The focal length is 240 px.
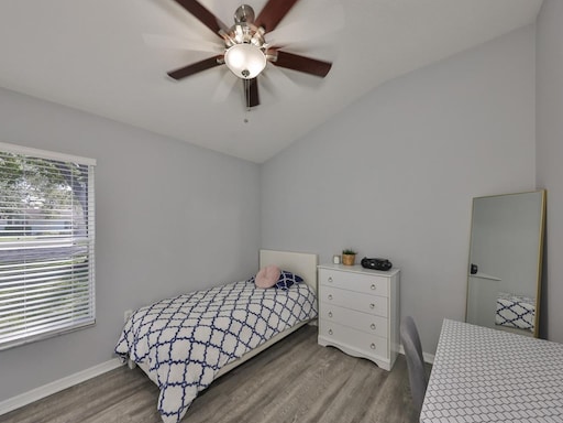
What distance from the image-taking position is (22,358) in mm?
1728

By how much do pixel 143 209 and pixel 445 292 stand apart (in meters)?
3.09

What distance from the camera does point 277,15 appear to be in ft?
4.28

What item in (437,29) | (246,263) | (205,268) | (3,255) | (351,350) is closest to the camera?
(3,255)

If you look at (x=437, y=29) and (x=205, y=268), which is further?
(x=205, y=268)

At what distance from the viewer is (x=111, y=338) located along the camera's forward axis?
2177 millimetres

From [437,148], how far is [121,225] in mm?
3150

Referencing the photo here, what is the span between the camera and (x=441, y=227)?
2366 mm

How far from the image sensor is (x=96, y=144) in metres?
2.14

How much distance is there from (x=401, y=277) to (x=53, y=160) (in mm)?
3338

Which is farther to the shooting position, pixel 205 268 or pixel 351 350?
pixel 205 268

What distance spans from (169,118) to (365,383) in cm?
305

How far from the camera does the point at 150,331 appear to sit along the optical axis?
187 centimetres

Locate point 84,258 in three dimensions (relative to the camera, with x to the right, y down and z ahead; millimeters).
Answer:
(-1722, 410, 2027)

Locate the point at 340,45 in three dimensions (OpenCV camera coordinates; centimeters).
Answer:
(49, -139, 208)

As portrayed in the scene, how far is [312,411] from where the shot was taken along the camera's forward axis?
174cm

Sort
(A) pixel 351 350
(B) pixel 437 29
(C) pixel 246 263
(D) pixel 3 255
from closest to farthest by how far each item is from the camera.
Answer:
(D) pixel 3 255, (B) pixel 437 29, (A) pixel 351 350, (C) pixel 246 263

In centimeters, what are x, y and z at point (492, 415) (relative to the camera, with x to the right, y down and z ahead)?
(70, 68, 82)

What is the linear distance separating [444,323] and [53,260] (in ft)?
9.74

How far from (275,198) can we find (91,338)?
261cm

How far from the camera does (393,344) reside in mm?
2319

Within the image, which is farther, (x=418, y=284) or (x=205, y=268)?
(x=205, y=268)

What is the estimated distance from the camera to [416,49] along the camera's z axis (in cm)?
226
